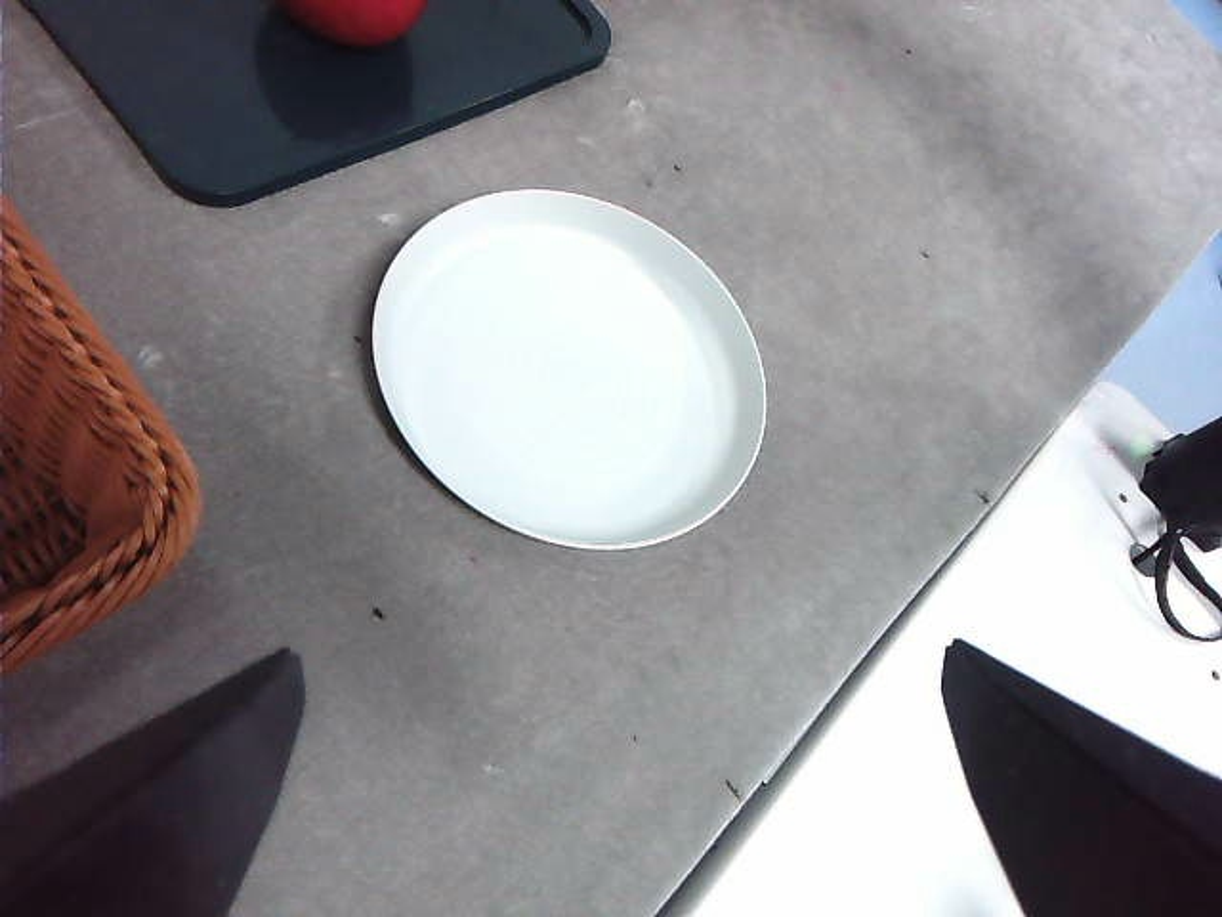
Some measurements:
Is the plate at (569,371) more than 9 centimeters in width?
yes
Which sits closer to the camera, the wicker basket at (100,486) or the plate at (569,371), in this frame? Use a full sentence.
Between the wicker basket at (100,486) and the plate at (569,371), the one more in the foreground is the wicker basket.
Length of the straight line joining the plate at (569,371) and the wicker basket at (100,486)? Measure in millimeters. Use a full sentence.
The estimated distance from the wicker basket at (100,486) to the plate at (569,371) is 198 millimeters.
